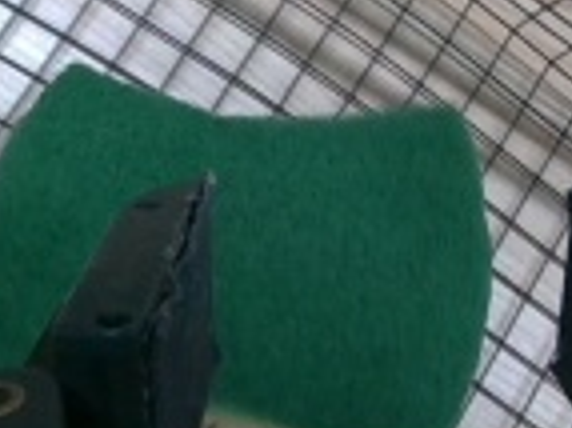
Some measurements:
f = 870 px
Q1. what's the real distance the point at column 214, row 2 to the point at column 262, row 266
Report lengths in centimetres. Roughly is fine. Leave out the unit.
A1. 7

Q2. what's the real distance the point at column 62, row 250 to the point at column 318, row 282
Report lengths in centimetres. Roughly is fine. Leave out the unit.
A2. 5

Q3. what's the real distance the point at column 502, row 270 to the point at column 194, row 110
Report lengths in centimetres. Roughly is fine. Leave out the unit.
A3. 9

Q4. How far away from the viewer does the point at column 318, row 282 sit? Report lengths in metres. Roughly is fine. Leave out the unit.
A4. 0.18

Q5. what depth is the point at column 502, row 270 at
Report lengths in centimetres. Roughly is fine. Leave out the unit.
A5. 21

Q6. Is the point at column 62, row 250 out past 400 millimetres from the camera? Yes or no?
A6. No.

